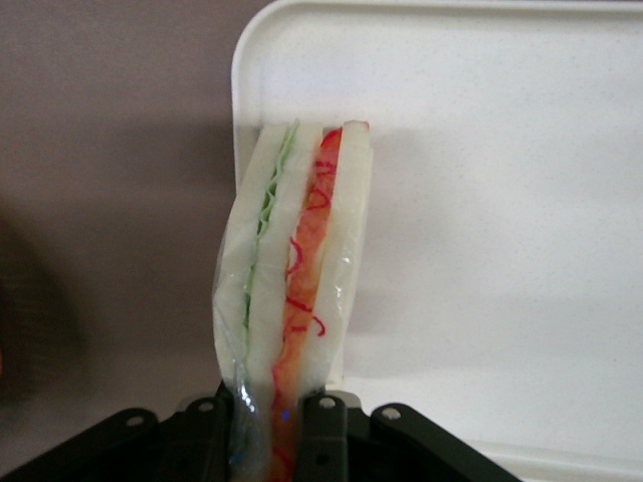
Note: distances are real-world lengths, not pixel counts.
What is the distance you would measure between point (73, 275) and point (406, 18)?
243 mm

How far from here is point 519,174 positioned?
19.0 cm

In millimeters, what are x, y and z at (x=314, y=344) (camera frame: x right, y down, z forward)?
(-3, 32, 126)

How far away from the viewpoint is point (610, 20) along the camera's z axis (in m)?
0.162

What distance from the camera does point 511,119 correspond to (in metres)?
0.181

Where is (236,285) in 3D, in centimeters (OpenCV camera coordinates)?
(-3.1, 1.4, 13.7)

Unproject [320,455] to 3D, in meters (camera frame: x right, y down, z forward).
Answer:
(-0.001, 0.047, 0.087)

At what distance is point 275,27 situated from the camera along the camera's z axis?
0.177m

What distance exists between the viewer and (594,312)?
8.40 inches

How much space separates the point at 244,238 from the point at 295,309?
0.035m

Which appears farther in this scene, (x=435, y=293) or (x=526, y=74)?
(x=435, y=293)

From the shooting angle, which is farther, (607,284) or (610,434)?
(610,434)

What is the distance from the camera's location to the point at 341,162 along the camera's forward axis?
0.506 feet

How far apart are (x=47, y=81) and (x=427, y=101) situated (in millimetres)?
195

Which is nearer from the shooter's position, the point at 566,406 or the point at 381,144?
the point at 381,144

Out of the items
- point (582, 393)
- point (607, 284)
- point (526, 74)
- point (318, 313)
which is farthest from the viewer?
point (582, 393)

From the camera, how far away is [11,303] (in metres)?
0.262

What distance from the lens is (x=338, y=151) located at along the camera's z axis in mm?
157

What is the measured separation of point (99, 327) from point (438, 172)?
0.780ft

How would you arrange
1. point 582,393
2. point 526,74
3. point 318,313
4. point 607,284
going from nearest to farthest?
point 318,313, point 526,74, point 607,284, point 582,393

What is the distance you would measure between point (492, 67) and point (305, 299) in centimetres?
13.5

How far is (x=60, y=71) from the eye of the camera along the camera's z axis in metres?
0.200

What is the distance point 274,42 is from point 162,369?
220mm
